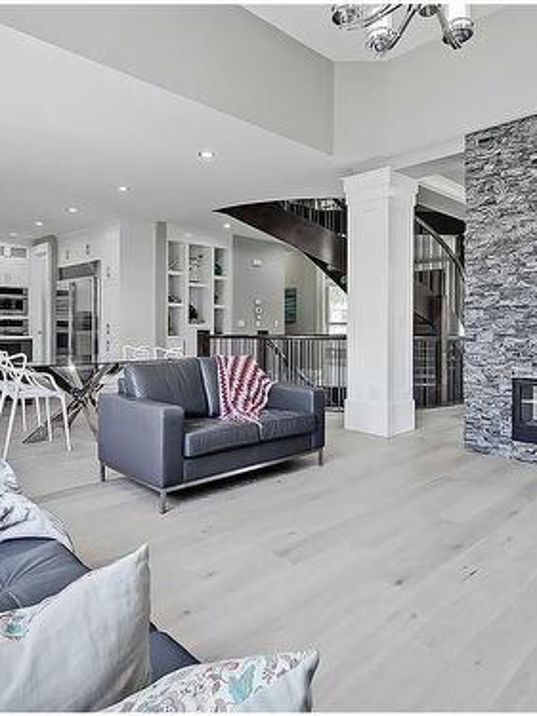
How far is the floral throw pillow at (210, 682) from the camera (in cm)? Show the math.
Edges: (102, 711), (312, 707)
True size ≈ 21.8 cm
Size in the image = sqrt((312 - 102)^2 + (711 - 707)^2) = 210 px
Focal length ≈ 540 px
Depth = focal length * true size / size in the image = 540 * 21.8 / 210 = 56.1 cm
